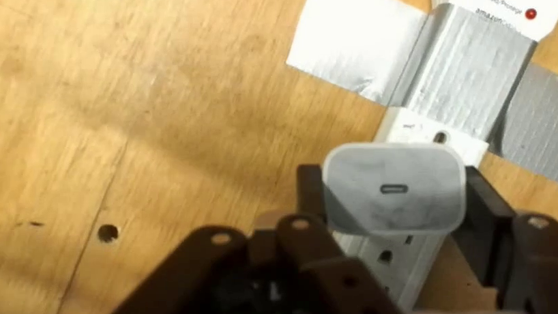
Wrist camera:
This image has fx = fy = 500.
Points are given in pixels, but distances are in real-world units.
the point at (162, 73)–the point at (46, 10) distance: 0.058 m
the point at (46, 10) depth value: 0.234 m
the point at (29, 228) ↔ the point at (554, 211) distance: 0.260 m
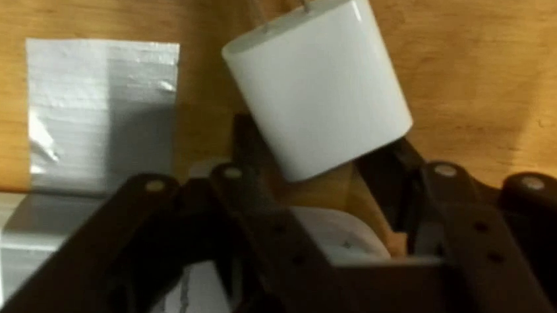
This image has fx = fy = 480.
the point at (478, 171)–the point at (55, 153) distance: 0.151 m
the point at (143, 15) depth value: 0.146 m
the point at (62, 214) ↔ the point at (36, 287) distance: 0.075 m
